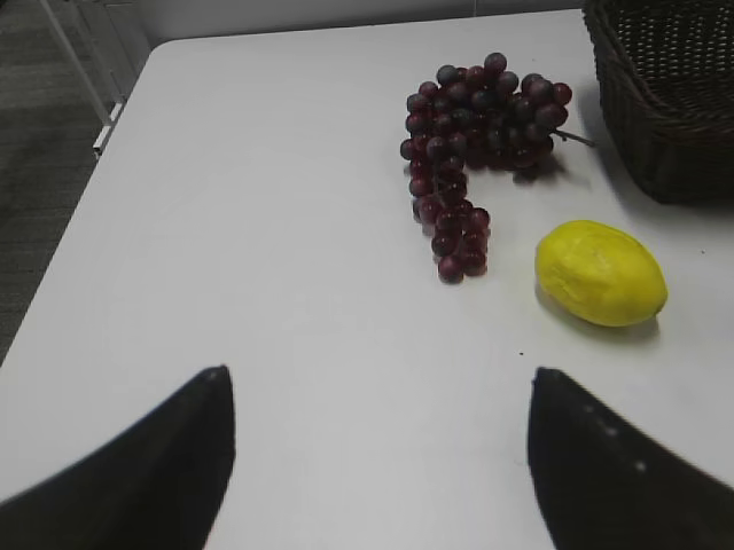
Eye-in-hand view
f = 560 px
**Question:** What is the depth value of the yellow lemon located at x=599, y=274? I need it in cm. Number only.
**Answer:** 35.2

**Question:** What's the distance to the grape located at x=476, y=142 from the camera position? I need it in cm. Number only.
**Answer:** 47.2

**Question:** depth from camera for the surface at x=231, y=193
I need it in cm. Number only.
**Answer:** 48.5

